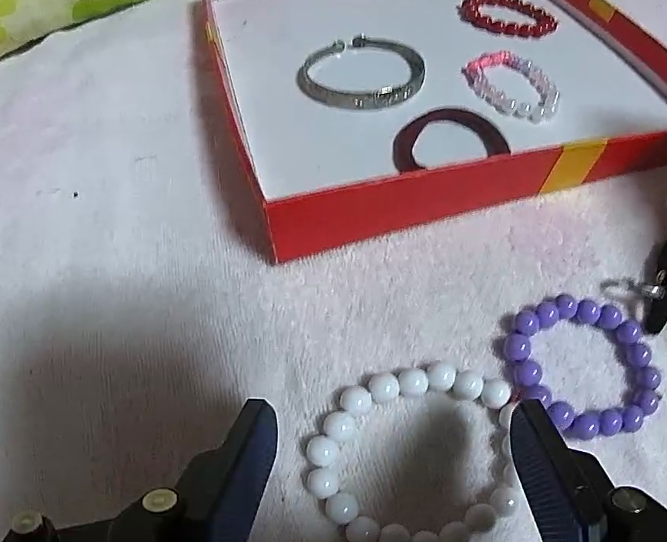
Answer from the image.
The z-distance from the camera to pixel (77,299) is 6.7 inches.
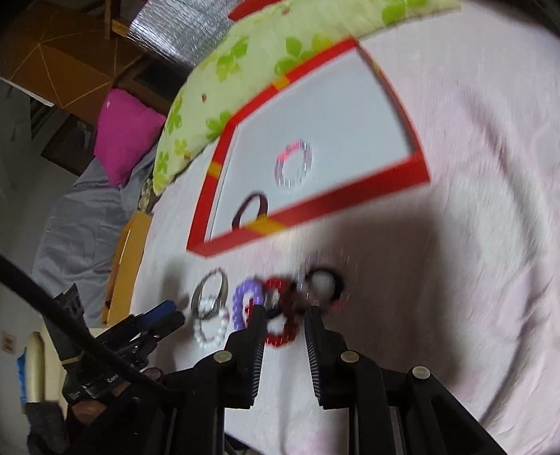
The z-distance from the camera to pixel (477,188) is 4.3 inches.
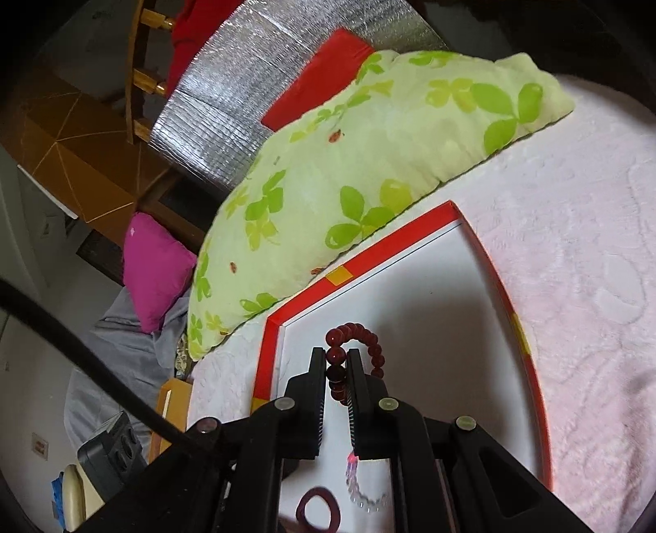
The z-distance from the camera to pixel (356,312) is 9.6 inches.
